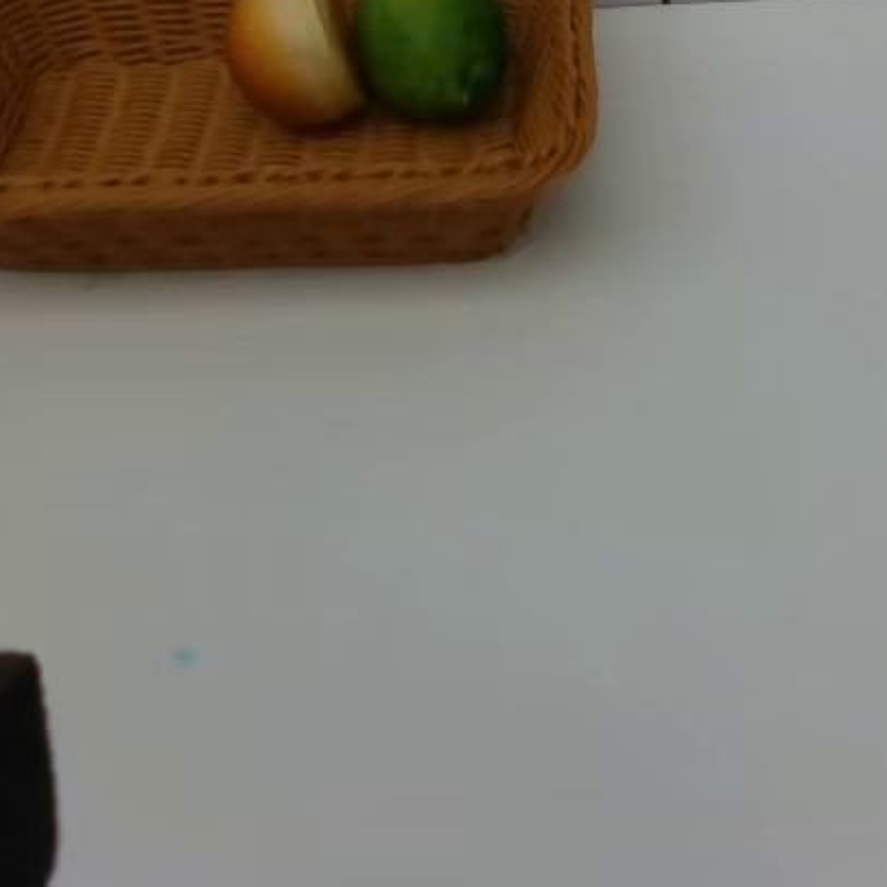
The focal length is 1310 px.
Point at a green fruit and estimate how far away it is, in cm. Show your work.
Pixel: (431, 25)
Edge pixels: (357, 36), (505, 36)
Size in the image = 505 − 357 = 148 px
Real size ≈ 6.1 cm
Distance from the camera = focal length × real size / size in the image = 1310 × 6.1 / 148 = 54.0 cm
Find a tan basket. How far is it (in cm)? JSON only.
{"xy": [57, 116], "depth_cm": 58.5}
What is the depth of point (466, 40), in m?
0.524
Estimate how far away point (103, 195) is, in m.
0.462
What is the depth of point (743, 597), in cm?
39.9
